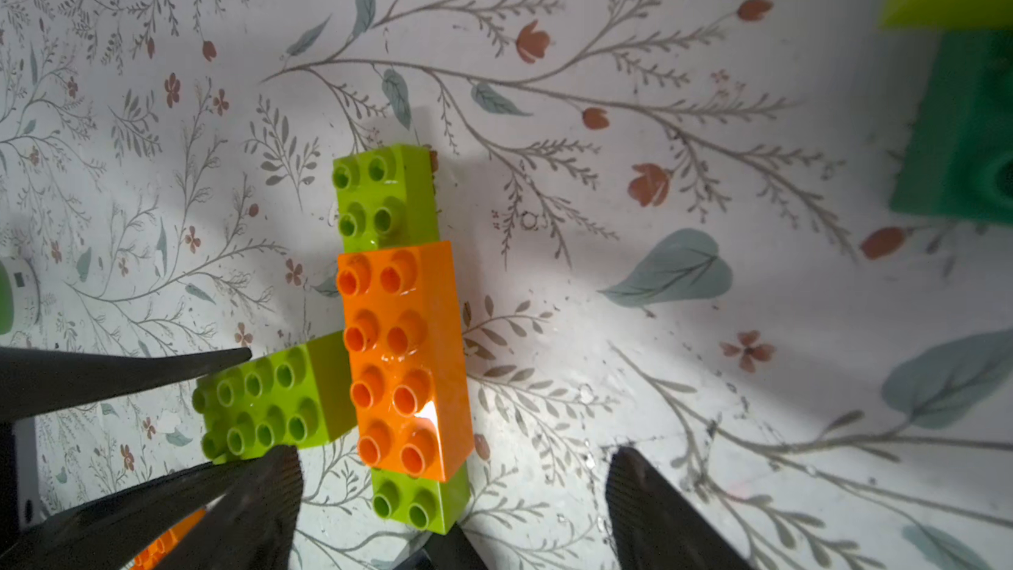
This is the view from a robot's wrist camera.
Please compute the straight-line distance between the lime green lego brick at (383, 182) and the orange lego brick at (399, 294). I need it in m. Around 0.040 m.
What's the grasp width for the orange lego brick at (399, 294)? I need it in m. About 0.036 m across.
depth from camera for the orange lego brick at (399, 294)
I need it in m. I'd say 0.117 m.
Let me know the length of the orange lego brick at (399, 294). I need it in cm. 6.2 cm or so.
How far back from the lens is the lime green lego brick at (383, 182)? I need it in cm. 13.8 cm from the camera.
